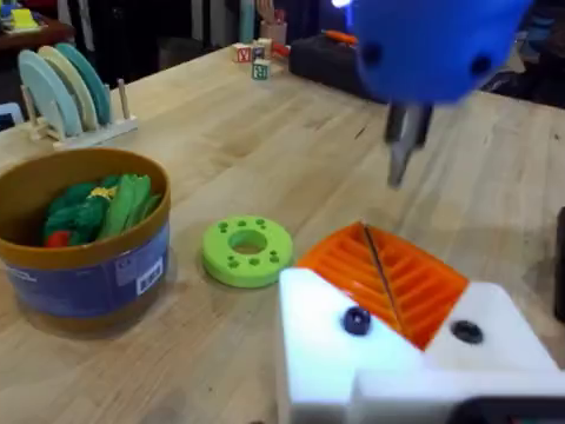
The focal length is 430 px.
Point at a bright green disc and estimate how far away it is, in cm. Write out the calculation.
Location: (247, 245)
Endpoints: (203, 252), (292, 252)
Span in the image = 292 - 203 = 89 px
Actual span ≈ 8.4 cm
Distance = focal length × actual span / span in the image = 430 × 8.4 / 89 = 40.6 cm
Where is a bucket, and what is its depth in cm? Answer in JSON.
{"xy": [85, 286], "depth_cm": 29.7}
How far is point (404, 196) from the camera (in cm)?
53.4
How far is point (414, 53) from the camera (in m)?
0.103
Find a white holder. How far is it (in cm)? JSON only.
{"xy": [46, 131], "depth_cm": 59.3}
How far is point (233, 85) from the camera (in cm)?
80.5
